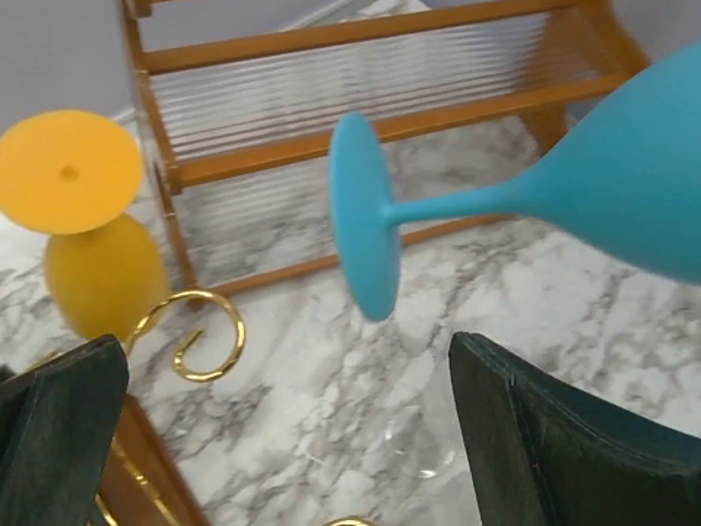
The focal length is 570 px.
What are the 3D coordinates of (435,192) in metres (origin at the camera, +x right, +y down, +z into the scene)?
(0.099, -0.083, 0.684)

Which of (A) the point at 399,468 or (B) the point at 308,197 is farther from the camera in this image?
(B) the point at 308,197

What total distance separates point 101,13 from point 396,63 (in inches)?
14.46

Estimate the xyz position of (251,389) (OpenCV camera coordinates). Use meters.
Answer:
(-0.092, 0.118, 0.527)

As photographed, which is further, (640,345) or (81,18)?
(640,345)

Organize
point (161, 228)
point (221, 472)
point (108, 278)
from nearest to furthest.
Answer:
point (108, 278)
point (221, 472)
point (161, 228)

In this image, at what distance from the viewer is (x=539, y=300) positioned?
63.8 centimetres

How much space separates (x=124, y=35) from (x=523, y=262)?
1.529 ft

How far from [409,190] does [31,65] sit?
41.8cm

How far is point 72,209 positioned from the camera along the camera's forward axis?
274 mm

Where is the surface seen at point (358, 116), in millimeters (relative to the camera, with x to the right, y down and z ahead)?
(2, -50, 199)

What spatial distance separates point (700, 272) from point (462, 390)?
0.243 ft

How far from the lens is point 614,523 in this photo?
71mm

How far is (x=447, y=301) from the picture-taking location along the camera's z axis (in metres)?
0.614

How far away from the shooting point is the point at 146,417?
49.3 centimetres

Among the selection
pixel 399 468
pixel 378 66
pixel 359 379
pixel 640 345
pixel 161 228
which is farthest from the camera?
pixel 378 66

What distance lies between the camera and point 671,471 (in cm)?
6.2

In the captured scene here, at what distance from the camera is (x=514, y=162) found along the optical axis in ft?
2.396

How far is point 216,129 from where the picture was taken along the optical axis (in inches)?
25.23

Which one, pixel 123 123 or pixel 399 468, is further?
pixel 123 123

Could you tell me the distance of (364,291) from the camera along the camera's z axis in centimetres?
18.6

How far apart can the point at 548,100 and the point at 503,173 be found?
6.53 inches

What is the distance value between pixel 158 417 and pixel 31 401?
0.435m
